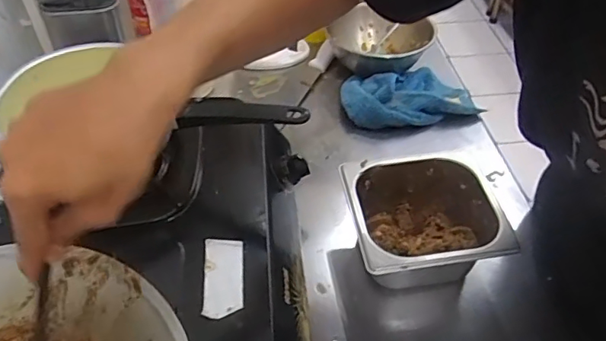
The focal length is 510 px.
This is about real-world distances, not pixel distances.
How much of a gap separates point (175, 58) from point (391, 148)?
21.87 inches

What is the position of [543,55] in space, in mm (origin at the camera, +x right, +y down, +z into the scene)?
(185, -89, 392)

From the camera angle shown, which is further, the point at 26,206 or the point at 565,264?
the point at 565,264

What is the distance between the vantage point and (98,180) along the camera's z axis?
0.992ft

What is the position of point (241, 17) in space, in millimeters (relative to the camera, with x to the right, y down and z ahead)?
(-41, -103, 345)

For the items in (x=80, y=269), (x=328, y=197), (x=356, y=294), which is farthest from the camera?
(x=328, y=197)

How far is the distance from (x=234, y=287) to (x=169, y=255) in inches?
7.09

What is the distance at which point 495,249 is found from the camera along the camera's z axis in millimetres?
560

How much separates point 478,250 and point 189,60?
393 mm

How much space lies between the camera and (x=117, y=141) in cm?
30.5

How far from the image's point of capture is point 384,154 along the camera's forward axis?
0.82 meters

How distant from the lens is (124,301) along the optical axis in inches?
15.67

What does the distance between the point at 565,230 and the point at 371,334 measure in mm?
275

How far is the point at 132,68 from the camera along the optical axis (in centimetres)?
31.1

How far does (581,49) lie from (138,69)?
31.2 centimetres

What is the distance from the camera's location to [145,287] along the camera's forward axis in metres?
0.39

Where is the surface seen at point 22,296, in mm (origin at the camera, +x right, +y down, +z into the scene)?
(-229, 103, 417)

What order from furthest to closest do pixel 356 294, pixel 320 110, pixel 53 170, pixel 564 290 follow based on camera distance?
1. pixel 320 110
2. pixel 356 294
3. pixel 564 290
4. pixel 53 170

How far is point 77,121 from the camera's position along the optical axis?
30.2cm

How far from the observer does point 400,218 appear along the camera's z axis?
27.25 inches

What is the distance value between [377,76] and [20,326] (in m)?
0.64

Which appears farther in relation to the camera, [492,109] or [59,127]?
[492,109]

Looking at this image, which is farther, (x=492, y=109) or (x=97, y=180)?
(x=492, y=109)
